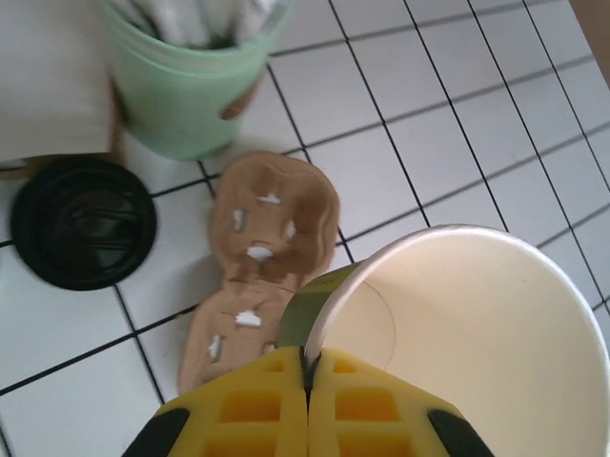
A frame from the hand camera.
Of the black round plastic lid at pixel (x=84, y=221) and the point at (x=225, y=90), the one with the larger depth is the black round plastic lid at pixel (x=84, y=221).
The distance from the camera to the point at (x=96, y=353) comes out to 11.2 in.
The distance from the camera to the point at (x=84, y=283) comes out to 10.2 in.
Of the point at (x=16, y=93) and the point at (x=265, y=392), the shallower in depth is the point at (x=265, y=392).
Looking through the camera, the point at (x=156, y=106) is about 9.6 in away.
